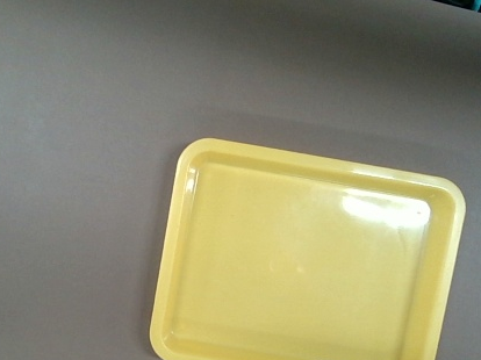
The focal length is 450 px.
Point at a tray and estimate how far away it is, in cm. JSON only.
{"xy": [309, 271], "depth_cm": 54.1}
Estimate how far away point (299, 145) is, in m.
0.532
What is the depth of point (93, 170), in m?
0.538
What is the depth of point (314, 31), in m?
0.524
